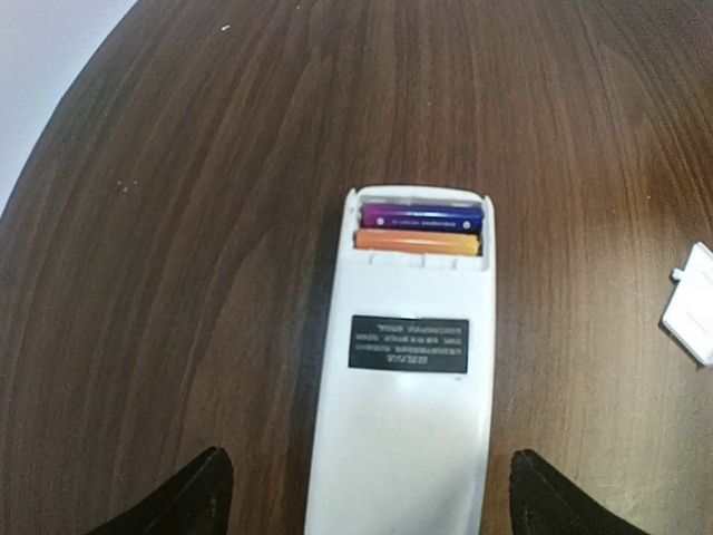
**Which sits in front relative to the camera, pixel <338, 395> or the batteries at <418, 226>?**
pixel <338, 395>

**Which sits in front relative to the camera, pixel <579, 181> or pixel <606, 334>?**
pixel <606, 334>

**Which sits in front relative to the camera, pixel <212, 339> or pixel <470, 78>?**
pixel <212, 339>

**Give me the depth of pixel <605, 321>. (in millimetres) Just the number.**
124

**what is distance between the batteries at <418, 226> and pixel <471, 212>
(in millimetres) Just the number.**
21

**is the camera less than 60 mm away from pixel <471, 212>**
no

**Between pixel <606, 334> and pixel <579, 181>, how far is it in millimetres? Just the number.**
68

